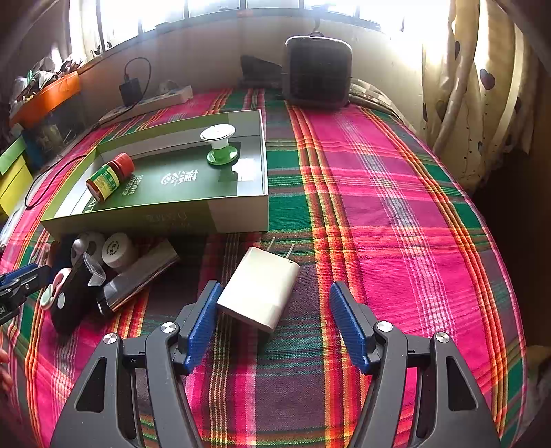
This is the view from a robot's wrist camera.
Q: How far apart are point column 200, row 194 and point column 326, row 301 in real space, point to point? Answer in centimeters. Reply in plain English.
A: From point column 200, row 194 to point column 326, row 301 it is 13.4 centimeters.
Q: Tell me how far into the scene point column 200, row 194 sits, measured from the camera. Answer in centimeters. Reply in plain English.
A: From the lens, point column 200, row 194 is about 17.6 centimeters away.
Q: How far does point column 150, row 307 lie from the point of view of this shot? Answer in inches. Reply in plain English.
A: Seen from the camera, point column 150, row 307 lies at a depth of 4.6 inches.
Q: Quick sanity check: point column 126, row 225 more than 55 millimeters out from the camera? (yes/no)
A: Yes.
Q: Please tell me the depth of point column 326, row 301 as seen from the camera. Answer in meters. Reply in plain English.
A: The camera sees point column 326, row 301 at a depth of 0.120 meters.
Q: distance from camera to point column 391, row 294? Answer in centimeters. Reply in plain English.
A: The z-distance from the camera to point column 391, row 294 is 12.0 centimeters.
